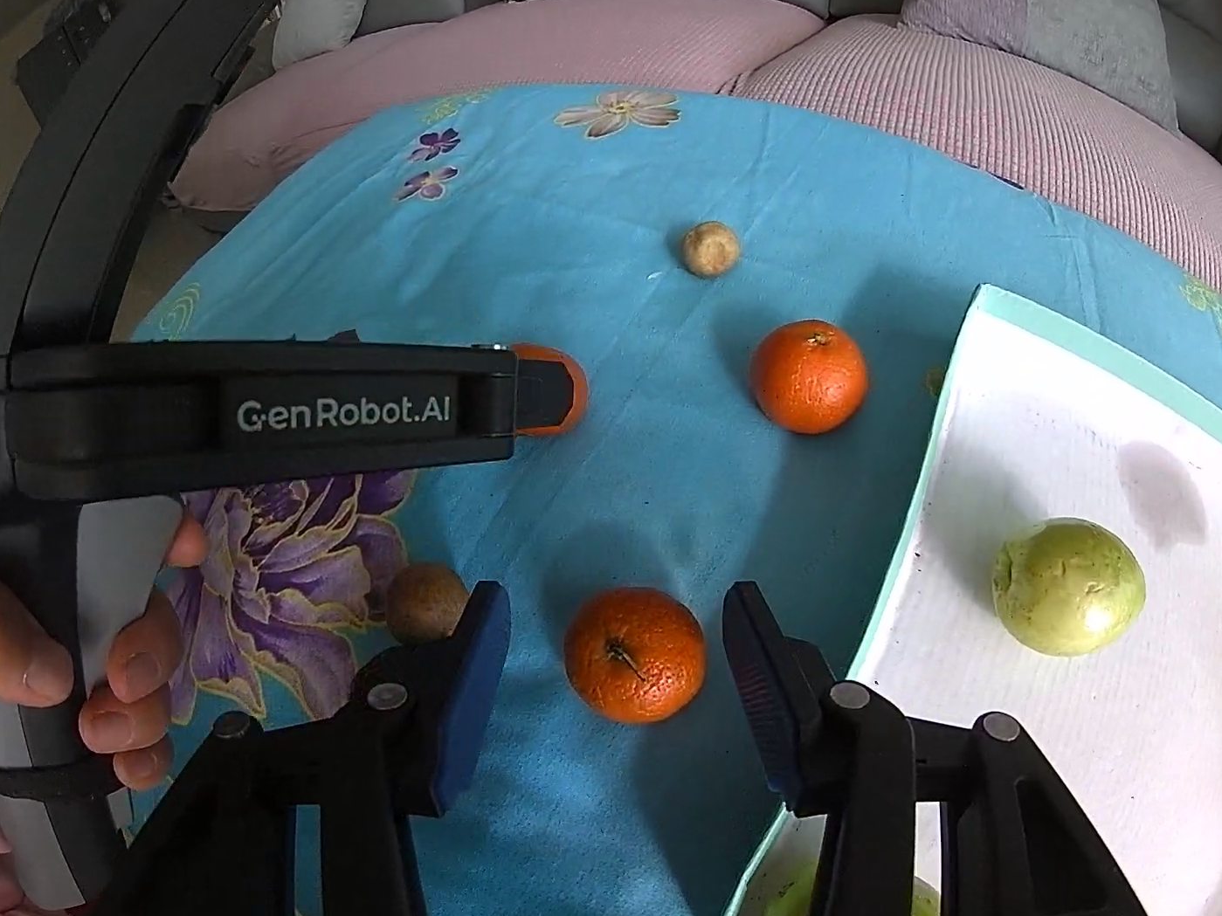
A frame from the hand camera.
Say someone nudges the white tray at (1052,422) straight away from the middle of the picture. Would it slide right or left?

Right

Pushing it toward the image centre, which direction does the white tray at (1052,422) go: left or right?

Left

